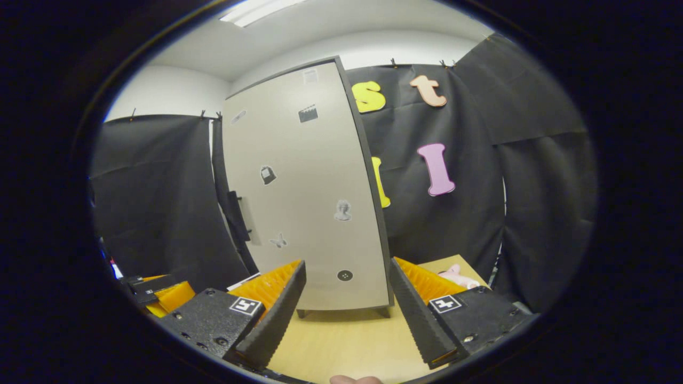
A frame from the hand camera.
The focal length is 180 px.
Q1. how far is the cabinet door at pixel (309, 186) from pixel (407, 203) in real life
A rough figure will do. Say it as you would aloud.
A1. Six hundred twenty-two millimetres.

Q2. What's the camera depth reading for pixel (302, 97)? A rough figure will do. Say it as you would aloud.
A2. Three hundred thirty-six millimetres.

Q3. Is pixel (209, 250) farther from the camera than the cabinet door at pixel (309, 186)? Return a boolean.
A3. True

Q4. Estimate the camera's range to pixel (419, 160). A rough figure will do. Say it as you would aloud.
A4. Eight hundred six millimetres.

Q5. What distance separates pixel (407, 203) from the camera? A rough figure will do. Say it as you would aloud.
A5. Eight hundred thirty-four millimetres.

